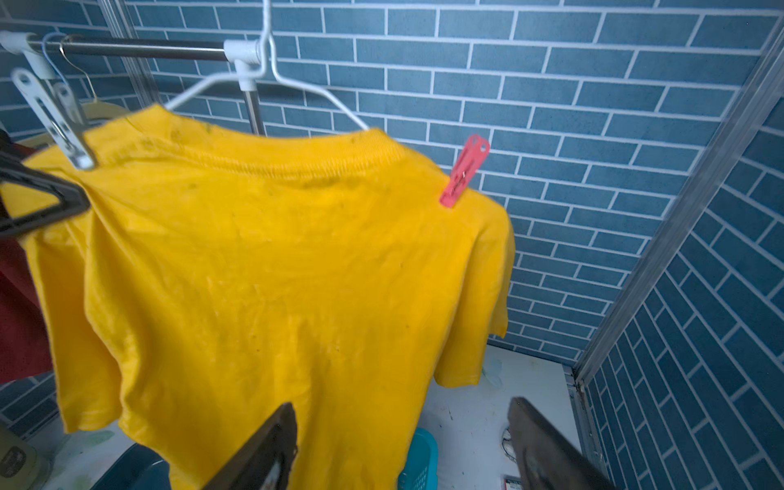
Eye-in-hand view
Question: If the gripper were to line up with the cloth at 262,272, would it shift left or right?
Answer: Left.

Question: how far the red clothespin from gripper fingers
I need it in centimetres. Round it. Spell it out.
Answer: Eighteen centimetres.

Question: Robot, how far forward along the gripper's pointing direction is the cloth at 262,272 from your fingertips in centimetres? Round it. Spell it out.
Answer: Fifteen centimetres.

